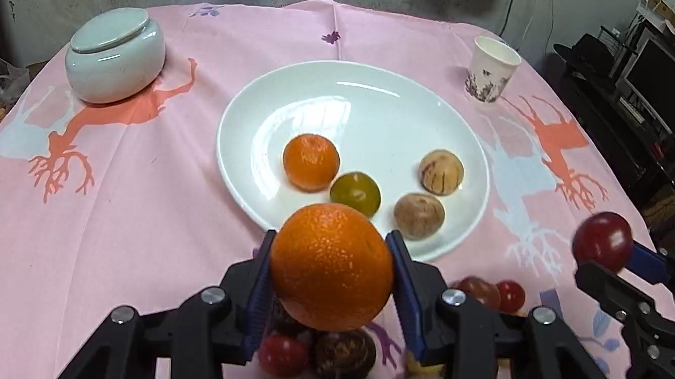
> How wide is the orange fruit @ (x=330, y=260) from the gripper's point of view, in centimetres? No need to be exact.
roughly 4 centimetres
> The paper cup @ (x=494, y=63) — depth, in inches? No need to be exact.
Approximately 14 inches.
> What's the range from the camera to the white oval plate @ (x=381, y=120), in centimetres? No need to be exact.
It's roughly 34 centimetres from the lens.
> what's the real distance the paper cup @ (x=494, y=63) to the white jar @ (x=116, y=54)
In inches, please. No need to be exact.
About 18 inches, straight-line.
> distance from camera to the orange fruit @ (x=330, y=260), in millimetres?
84 millimetres or so.
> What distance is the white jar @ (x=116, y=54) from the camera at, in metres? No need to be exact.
Close to 0.27 metres.
